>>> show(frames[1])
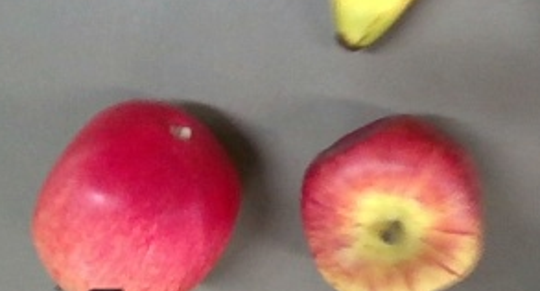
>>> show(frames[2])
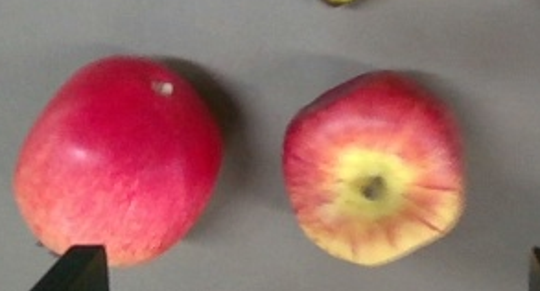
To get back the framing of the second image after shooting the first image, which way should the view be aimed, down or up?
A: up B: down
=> B
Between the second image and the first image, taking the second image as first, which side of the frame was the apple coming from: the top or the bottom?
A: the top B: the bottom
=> A
